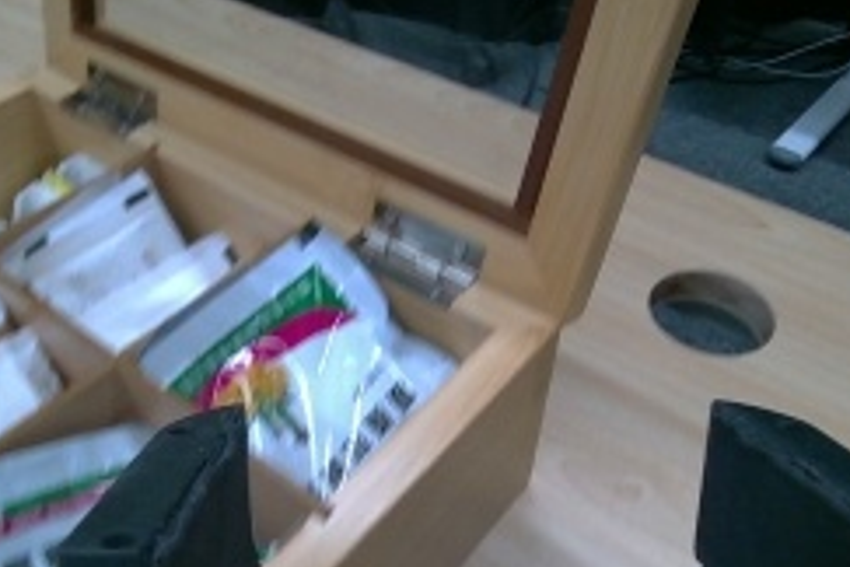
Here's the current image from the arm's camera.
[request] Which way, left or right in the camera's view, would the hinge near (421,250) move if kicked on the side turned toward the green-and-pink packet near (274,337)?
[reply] right
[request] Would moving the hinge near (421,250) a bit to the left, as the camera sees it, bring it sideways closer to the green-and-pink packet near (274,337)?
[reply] yes
